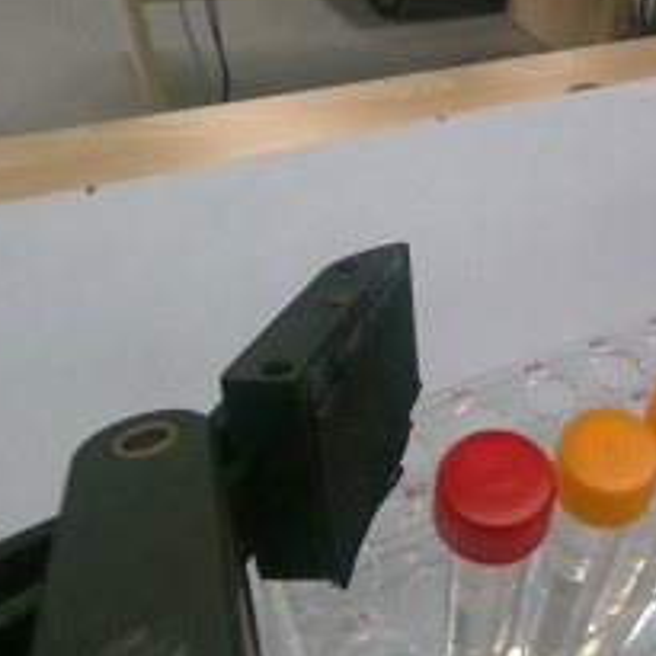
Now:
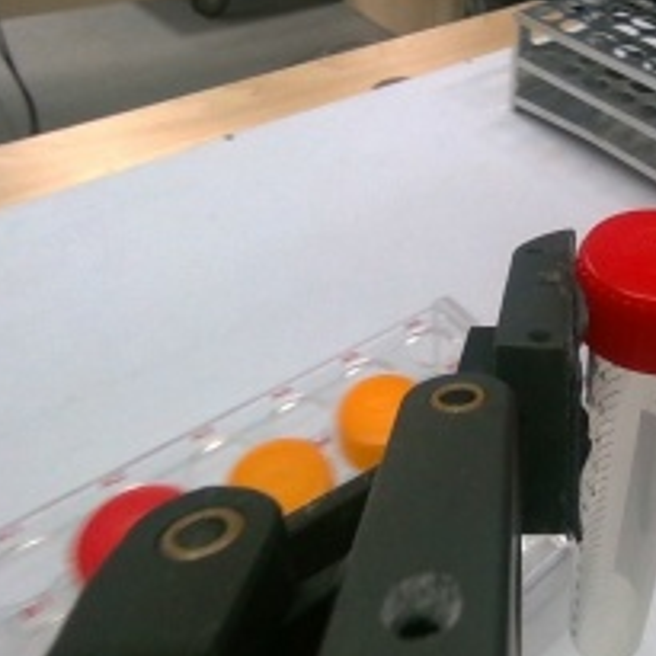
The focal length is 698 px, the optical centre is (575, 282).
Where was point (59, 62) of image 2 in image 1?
[250, 41]
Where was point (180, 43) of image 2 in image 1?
[355, 35]
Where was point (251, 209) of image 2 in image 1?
[459, 189]
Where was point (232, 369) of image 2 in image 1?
[439, 338]
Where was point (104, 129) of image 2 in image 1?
[326, 98]
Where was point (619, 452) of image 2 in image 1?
out of view
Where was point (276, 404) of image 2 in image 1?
[527, 377]
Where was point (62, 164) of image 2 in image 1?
[289, 125]
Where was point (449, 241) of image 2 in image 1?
[647, 248]
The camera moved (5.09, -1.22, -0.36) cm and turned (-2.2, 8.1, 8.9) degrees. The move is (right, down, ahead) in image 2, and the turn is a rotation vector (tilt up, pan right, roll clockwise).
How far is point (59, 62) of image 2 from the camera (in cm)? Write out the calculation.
Match in image 1: (250, 41)
Lens distortion: too large to triangulate
Depth by eye: about 179.5 cm
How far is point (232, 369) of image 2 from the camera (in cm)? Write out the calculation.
Match in image 1: (439, 338)
Lens distortion: small
Without the rotation = (439, 338) rotated by (2.2, -8.1, -8.9) degrees = (343, 342)
Disparity in x = 343 - 232 = 111 px
Pixels from centre = 343 - 575 = -232 px
Depth = (focal length * move right - pixels from centre * move ahead) / disparity = (698 * 5.09 - (-232) * (-0.36)) / 111 = (3552.82 - 83.52) / 111 = 3469.3 / 111 = 31.3 cm
